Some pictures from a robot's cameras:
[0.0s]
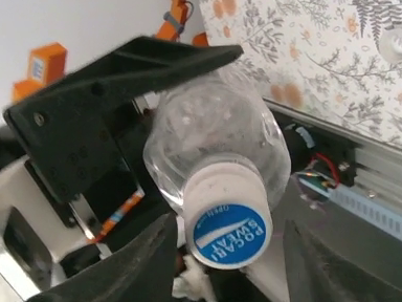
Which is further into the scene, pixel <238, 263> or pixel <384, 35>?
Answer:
pixel <384, 35>
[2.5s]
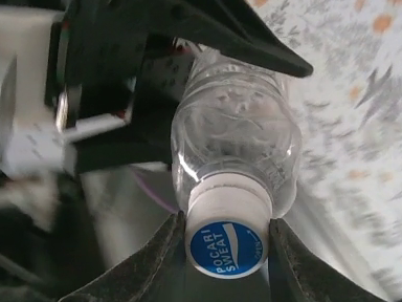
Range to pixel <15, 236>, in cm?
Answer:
308.0
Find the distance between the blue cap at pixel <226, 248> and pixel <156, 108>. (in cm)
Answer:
17.9
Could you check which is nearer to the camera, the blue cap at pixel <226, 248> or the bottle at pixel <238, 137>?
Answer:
blue cap
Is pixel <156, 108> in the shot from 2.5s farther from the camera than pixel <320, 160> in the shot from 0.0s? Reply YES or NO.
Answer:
NO
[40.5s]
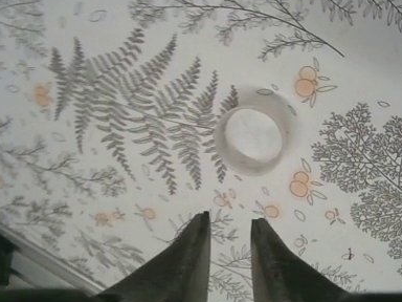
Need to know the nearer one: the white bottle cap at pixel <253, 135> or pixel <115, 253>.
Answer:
white bottle cap at pixel <253, 135>
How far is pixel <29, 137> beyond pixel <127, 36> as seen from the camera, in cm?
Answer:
6.0
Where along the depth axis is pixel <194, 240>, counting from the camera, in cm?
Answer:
11.4
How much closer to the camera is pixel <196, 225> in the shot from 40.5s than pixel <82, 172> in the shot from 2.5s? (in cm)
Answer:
10.4
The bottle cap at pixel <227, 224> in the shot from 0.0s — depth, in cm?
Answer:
13.3
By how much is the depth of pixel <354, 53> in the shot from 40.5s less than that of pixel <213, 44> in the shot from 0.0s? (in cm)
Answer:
55.0
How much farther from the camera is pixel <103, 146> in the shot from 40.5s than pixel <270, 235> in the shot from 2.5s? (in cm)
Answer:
15.2
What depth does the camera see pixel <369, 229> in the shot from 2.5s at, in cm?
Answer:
44.0
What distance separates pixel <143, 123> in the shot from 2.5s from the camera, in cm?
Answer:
25.5
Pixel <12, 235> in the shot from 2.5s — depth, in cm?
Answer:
308.1
